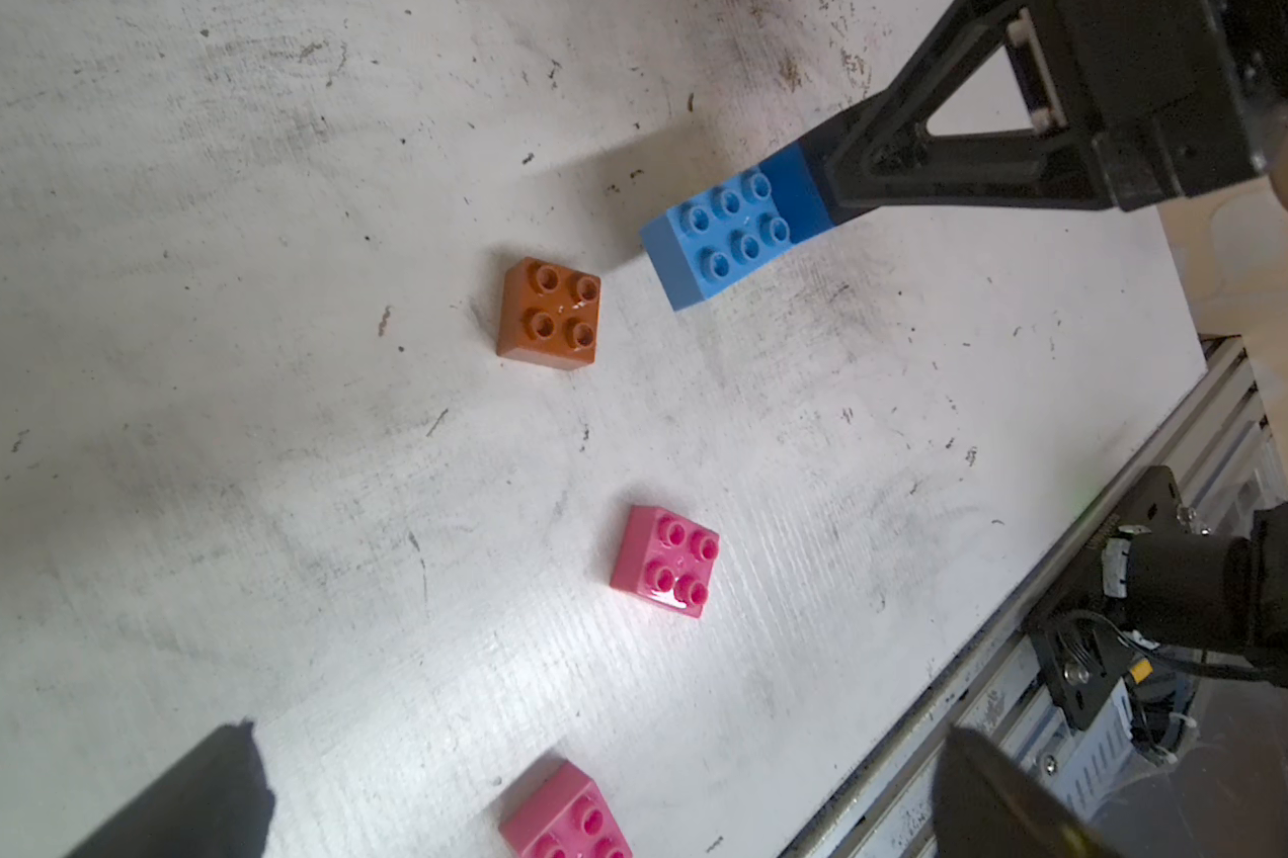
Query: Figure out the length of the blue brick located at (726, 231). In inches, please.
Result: Around 2.6in.
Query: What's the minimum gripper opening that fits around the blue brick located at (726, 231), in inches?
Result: Around 1.2in.
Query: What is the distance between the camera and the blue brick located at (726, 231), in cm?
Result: Around 24.6cm.
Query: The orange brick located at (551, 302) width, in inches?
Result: Around 1.4in.
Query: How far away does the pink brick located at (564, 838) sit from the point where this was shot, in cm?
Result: Around 22.2cm.
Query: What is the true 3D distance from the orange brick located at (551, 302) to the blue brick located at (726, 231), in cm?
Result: Around 6.8cm.
